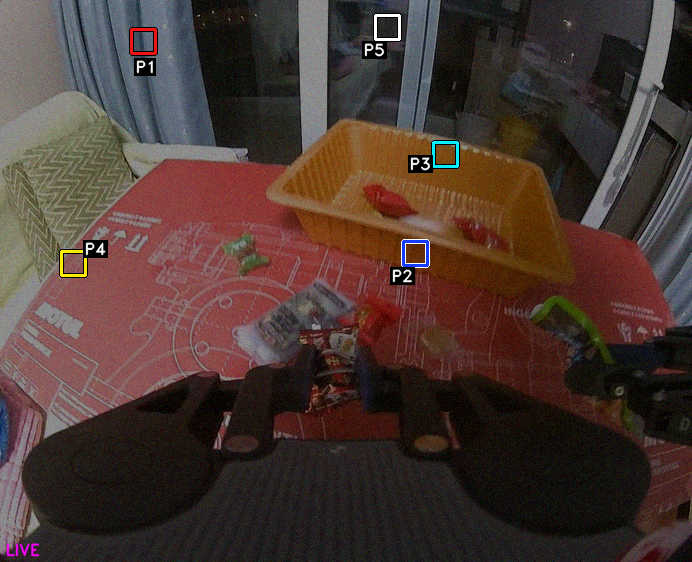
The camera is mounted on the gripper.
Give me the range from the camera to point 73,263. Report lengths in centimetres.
28.8 cm
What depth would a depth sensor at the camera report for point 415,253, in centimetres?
27.4 cm
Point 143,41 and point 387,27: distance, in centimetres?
77.0 cm
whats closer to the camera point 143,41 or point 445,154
point 445,154
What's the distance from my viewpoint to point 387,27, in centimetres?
75.5 cm
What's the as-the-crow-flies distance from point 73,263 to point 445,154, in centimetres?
47.7 cm
